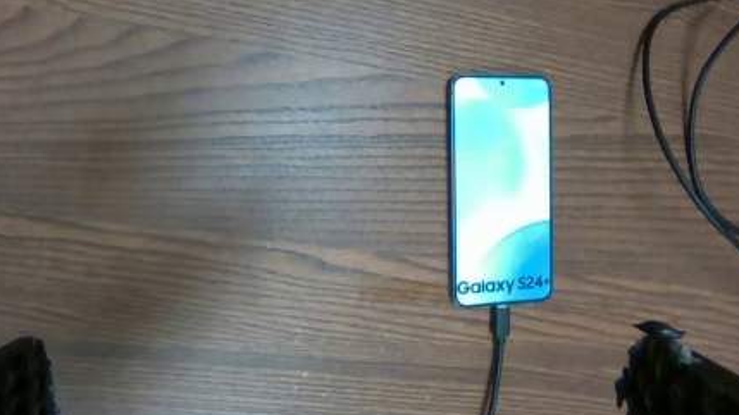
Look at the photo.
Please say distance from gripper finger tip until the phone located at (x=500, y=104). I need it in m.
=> 0.323 m
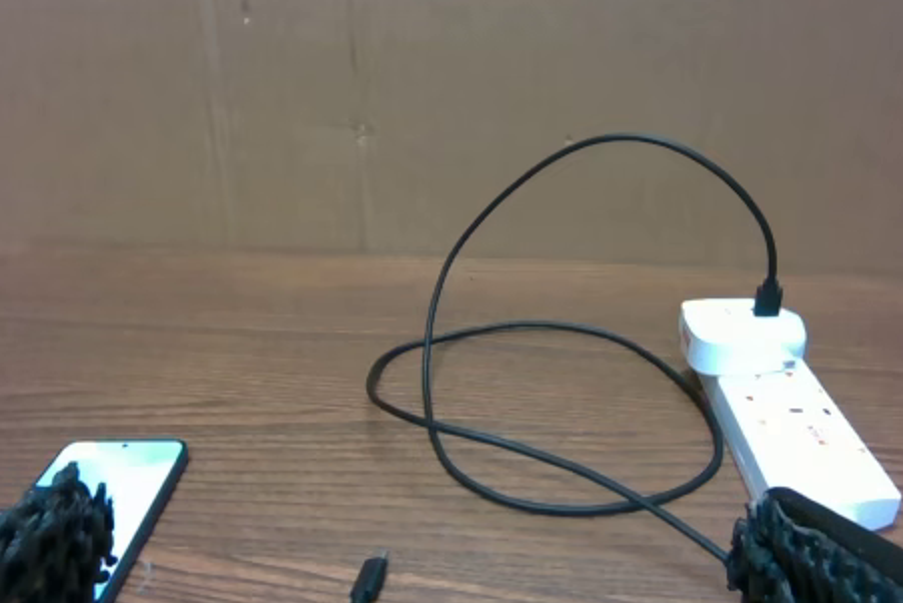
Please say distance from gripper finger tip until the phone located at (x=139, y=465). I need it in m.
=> 0.324 m
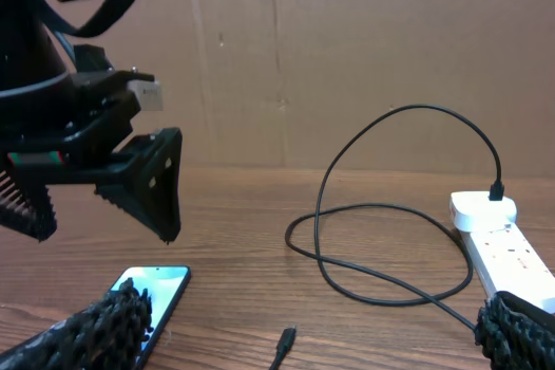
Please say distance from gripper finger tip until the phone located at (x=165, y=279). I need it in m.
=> 0.323 m
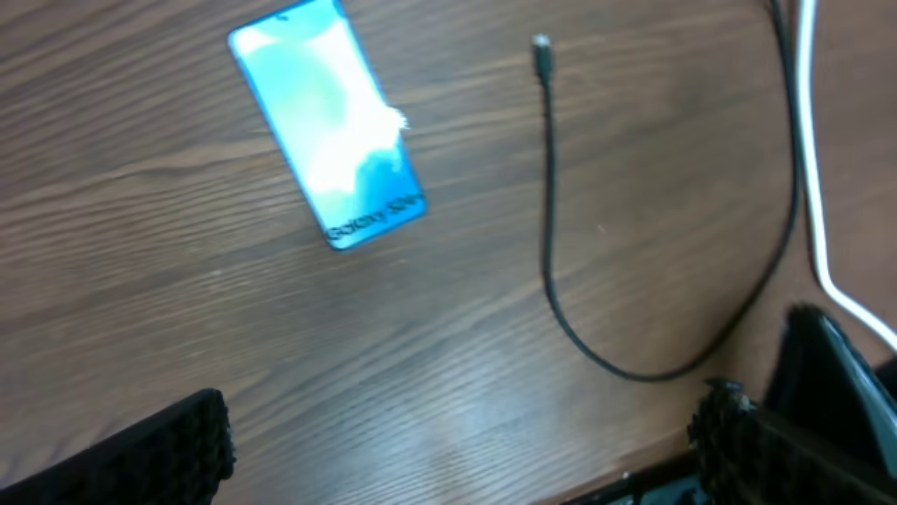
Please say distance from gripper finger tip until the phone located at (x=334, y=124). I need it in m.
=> 0.255 m
